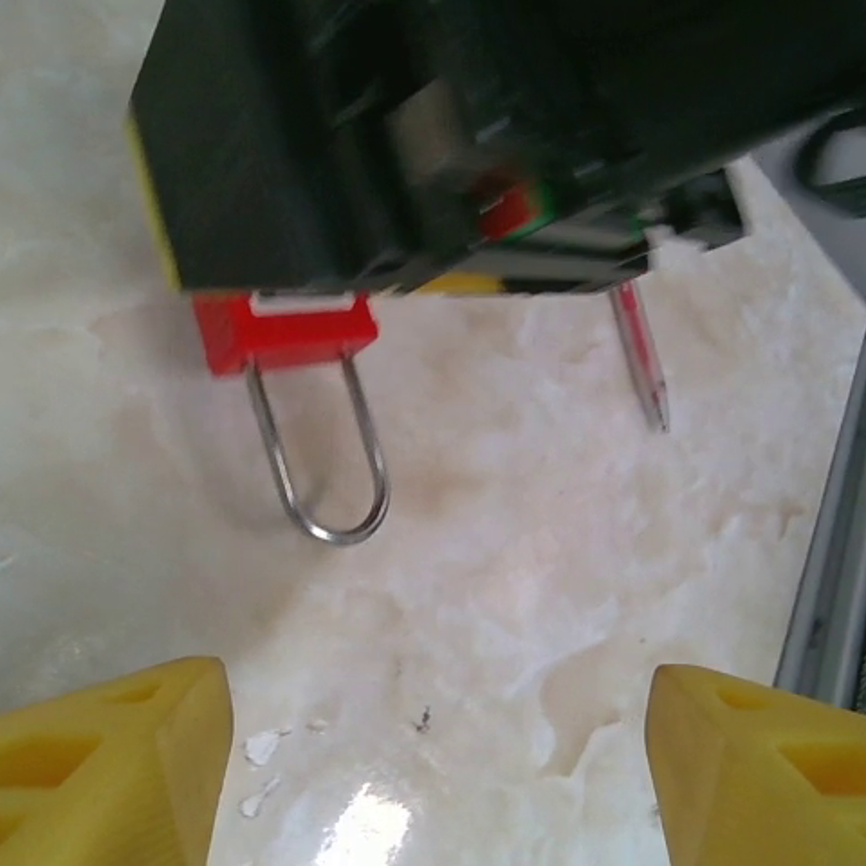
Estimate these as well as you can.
Query: Is the red pen left or right of the gripper, and by how much?
A) 83 millimeters right B) 83 millimeters left
Result: A)
Query: Camera distance of the red pen?
A) 595 millimeters B) 287 millimeters C) 67 millimeters D) 138 millimeters
Result: B)
